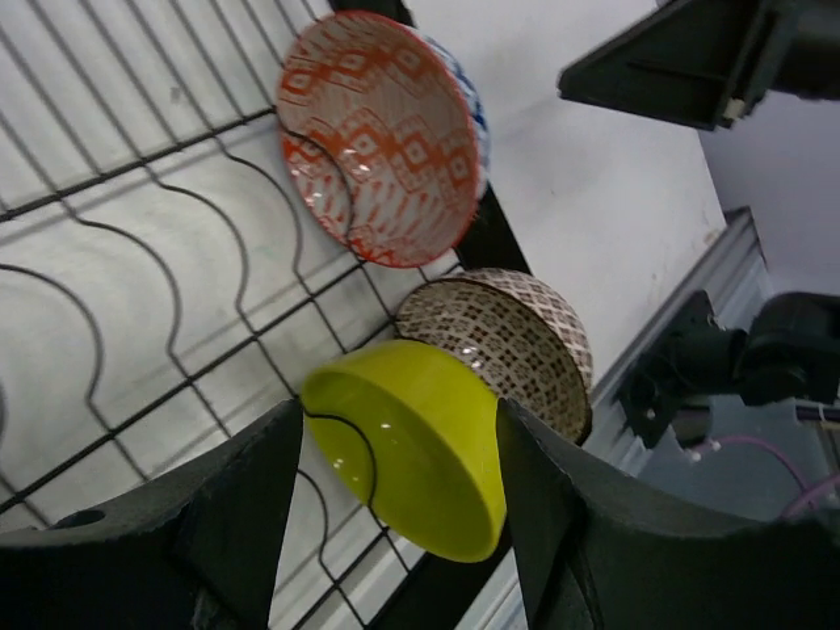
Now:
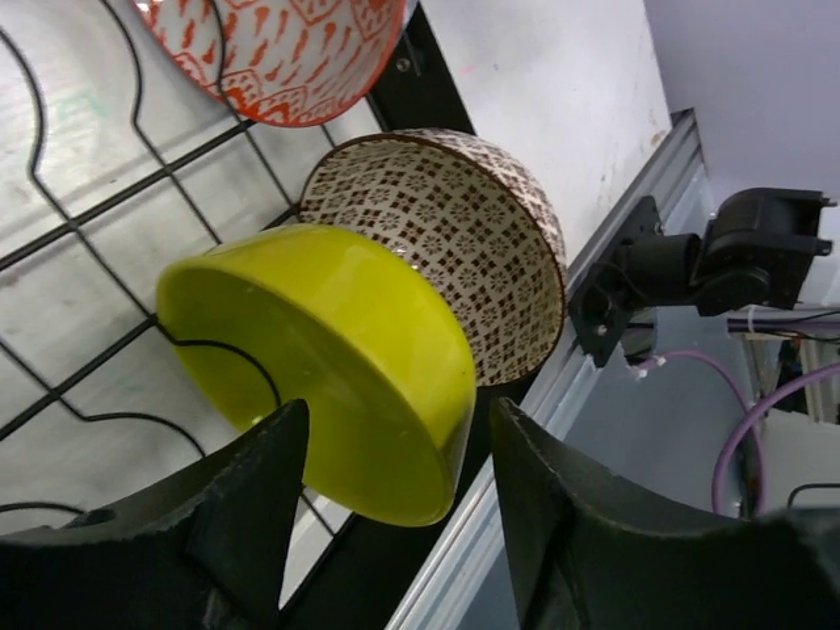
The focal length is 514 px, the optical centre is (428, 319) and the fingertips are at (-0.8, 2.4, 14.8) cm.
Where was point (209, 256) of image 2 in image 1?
[339, 363]
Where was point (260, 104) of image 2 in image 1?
[373, 250]
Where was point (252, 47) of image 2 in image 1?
[369, 209]
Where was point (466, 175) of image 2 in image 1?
[517, 305]
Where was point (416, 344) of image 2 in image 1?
[476, 428]
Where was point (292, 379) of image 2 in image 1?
[386, 446]
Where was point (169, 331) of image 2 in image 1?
[306, 407]
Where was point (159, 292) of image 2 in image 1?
[305, 381]
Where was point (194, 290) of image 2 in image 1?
[328, 381]
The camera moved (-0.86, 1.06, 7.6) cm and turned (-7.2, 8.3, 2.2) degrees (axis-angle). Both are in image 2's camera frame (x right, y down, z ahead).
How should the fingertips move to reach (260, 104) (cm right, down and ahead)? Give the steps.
In image 1: (373, 250)
Lens distortion: small
Corrected for the turn = (373, 250) rotated by (7.2, -8.3, -2.2) degrees = (289, 184)
Parallax in y = 184 - 104 = 80 px
Pixels from centre = 184 - 319 = -135 px
Depth = (focal length * move down - pixels from centre * move ahead) / parallax = (514 * 1.06 - (-135) * 7.6) / 80 = (544.84 - (-1026)) / 80 = 1570.84 / 80 = 19.6 cm
Right of the camera = (x - centre x) * depth / focal length = (260 - 428) * 19.6 / 514 = -6.4 cm
Down from the camera = (y - centre y) * depth / focal length = (104 - 319) * 19.6 / 514 = -8.2 cm
Offset = (right, down, depth) - fingertips = (-6.4, -8.2, 19.6) - (-0.8, 2.4, 14.8) = (-5.6, -10.6, 4.8) cm
Is that point where the fingertips would close? no
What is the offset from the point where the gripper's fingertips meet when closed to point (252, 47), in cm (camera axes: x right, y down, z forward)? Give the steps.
In image 1: (369, 209)
Lens distortion: small
Corrected for the turn = (369, 209) rotated by (7.2, -8.3, -2.2) degrees = (282, 139)
Parallax in y = 139 - 47 = 92 px
Pixels from centre = 139 - 319 = -180 px
Depth = (focal length * move down - pixels from centre * move ahead) / parallax = (514 * 1.06 - (-180) * 7.6) / 92 = (544.84 - (-1368)) / 92 = 1912.84 / 92 = 20.8 cm
Right of the camera ~ -7.3 cm
Down from the camera ~ -11.1 cm
Offset = (right, down, depth) - fingertips = (-7.3, -11.1, 20.8) - (-0.8, 2.4, 14.8) = (-6.5, -13.5, 6.0) cm
Is that point where the fingertips would close? no
